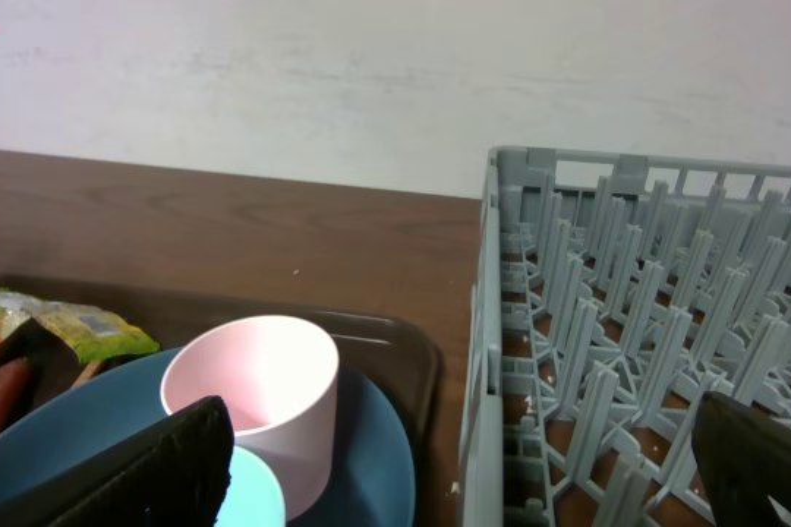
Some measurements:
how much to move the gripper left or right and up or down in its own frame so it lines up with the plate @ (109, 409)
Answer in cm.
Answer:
Move 18.3 cm to the left and 10.5 cm down.
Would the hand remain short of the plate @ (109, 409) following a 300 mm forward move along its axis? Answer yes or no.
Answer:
no
